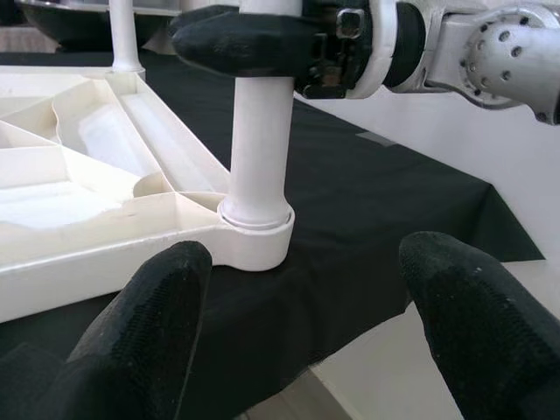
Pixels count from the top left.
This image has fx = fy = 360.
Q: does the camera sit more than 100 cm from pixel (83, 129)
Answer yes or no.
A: no
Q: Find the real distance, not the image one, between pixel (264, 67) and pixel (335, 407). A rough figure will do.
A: My estimate is 87 cm.
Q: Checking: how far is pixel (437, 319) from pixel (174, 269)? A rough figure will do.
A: Looks like 6 cm.
